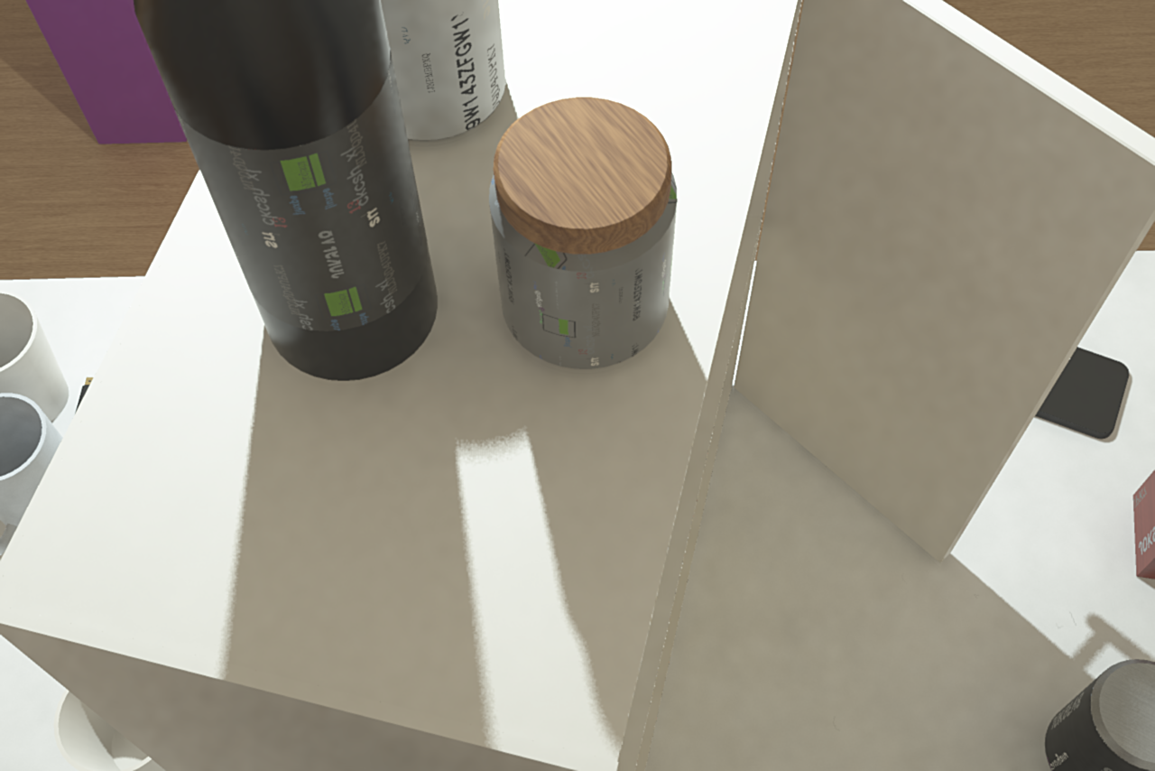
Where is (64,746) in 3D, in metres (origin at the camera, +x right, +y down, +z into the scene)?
(-0.349, 0.246, 0.877)

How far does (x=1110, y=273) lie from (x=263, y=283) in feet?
1.425

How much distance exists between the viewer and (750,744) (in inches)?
37.13

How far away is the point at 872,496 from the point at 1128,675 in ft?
0.785

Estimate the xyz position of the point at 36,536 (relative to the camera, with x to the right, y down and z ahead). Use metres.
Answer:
(-0.217, 0.061, 0.515)

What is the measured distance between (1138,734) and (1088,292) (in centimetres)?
32.4

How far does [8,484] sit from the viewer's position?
946 millimetres

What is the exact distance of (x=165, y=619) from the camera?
0.497 meters

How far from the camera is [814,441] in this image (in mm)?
1041

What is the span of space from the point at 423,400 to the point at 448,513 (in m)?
0.054

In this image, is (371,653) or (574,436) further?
(574,436)

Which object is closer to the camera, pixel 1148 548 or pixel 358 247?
pixel 358 247

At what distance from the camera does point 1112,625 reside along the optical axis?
98.4 centimetres

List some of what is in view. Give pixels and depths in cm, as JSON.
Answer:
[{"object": "cup", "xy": [33, 362], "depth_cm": 101.5}]

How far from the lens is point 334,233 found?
463mm

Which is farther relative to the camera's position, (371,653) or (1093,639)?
(1093,639)

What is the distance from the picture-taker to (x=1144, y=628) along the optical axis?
0.982 metres

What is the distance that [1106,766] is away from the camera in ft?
2.798
